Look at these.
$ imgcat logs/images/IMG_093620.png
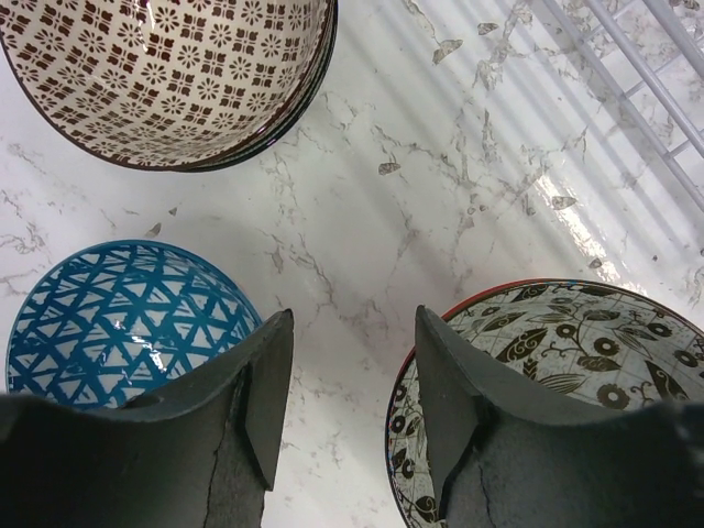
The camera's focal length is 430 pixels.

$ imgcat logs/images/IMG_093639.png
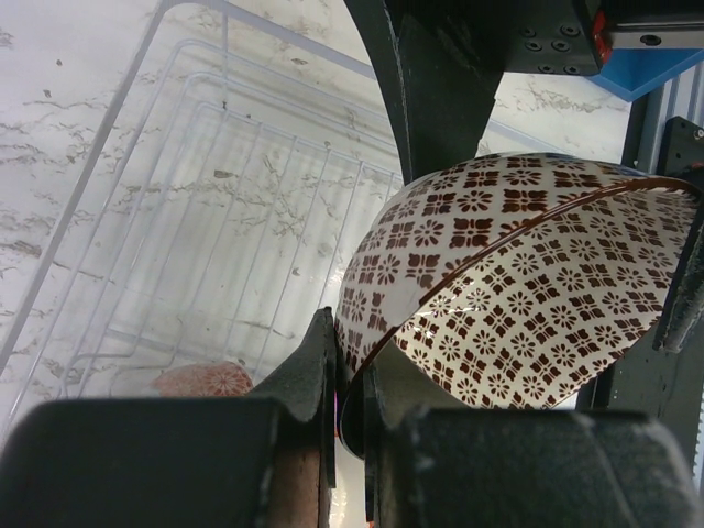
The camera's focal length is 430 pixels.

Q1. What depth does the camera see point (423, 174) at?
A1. 6.3 inches.

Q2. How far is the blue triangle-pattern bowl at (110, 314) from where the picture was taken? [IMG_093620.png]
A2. 8.1 inches.

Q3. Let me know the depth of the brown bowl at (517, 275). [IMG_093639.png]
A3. 6.6 inches.

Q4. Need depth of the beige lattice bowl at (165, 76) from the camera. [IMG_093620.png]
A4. 7.4 inches.

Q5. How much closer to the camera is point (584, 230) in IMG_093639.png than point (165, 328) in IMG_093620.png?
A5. 2.9 inches.

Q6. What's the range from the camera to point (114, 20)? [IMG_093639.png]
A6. 13.9 inches.

